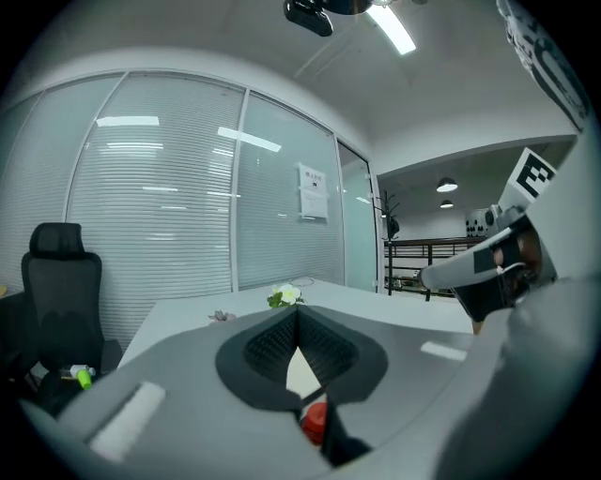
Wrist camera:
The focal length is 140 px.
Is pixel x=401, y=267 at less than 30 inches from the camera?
no

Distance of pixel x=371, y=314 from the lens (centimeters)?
Depth: 46.8 centimeters.

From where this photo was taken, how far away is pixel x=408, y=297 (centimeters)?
Around 55.6 centimeters.

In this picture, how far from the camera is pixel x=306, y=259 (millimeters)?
Pixel x=306, y=259 sits about 1138 millimeters away.

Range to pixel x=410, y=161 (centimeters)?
Somewhere near 171.2 centimeters.

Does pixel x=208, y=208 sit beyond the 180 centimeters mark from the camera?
no

